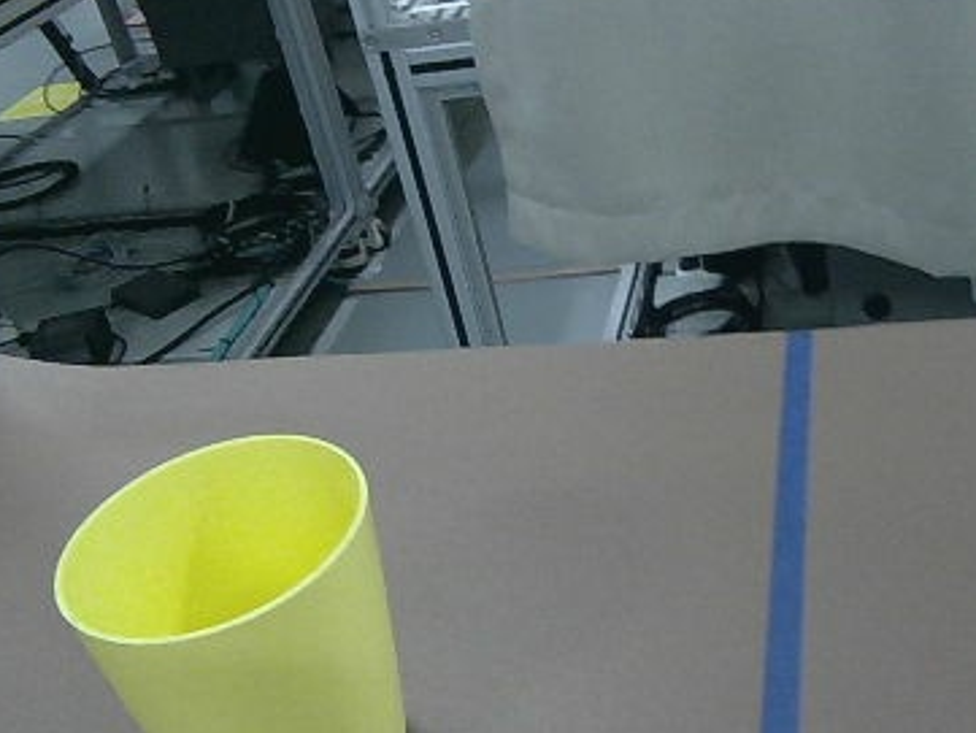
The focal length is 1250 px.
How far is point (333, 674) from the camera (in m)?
0.304
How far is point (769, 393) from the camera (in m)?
0.475
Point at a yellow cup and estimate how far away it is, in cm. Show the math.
Position in the image: (241, 636)
Opposite edges: (139, 723), (380, 558)
Apparent span = sqrt((380 - 139)^2 + (723 - 558)^2) = 292 px
True span: about 6.9 cm
Depth = focal length * true span / apparent span = 1250 * 6.9 / 292 = 29.5 cm
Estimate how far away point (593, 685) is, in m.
0.364
